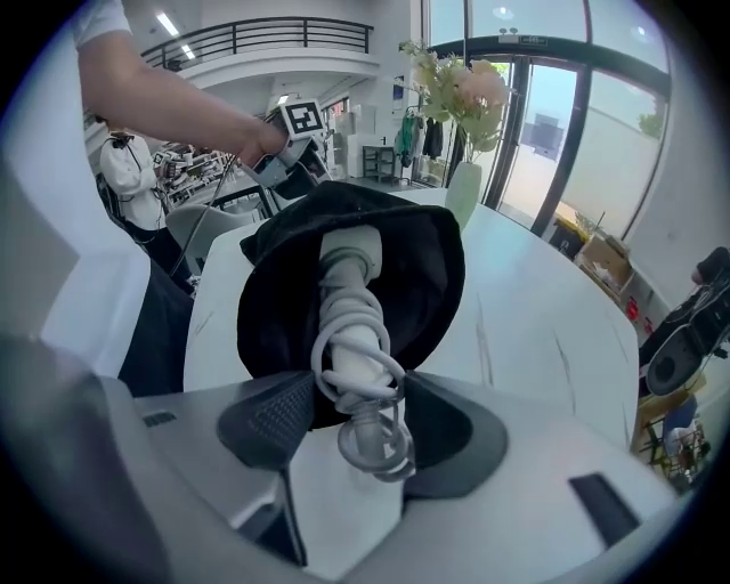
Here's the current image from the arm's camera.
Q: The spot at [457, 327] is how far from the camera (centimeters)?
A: Looks like 16.6 centimeters.
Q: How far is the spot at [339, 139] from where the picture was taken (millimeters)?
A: 3634 millimeters, roughly.
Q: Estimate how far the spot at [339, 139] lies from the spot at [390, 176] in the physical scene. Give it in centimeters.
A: Roughly 188.3 centimeters in a straight line.
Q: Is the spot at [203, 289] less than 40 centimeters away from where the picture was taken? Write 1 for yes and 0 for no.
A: 1
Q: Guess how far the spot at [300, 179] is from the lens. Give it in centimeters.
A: Approximately 27.4 centimeters.
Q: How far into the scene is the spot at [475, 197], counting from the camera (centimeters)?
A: 24.1 centimeters, roughly.
